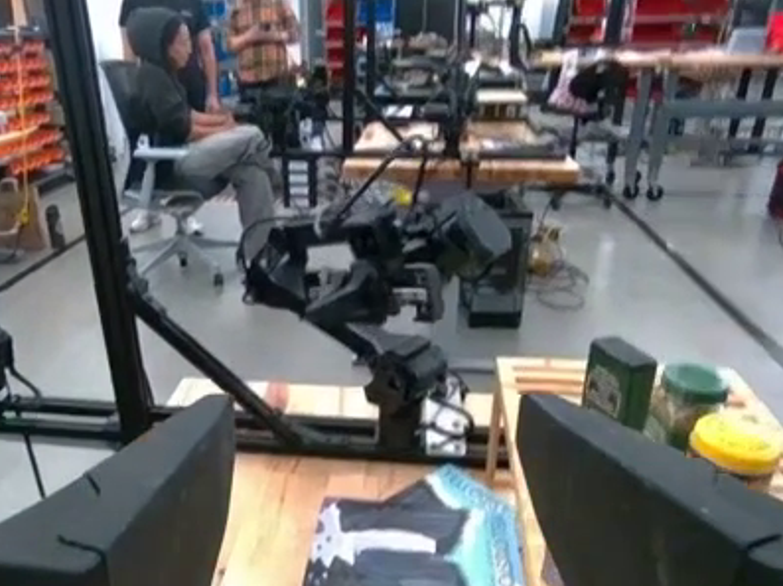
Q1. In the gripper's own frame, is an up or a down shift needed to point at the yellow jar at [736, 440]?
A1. down

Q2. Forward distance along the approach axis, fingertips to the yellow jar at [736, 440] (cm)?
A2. approx. 25.7 centimetres

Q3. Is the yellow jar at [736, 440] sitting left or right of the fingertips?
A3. right

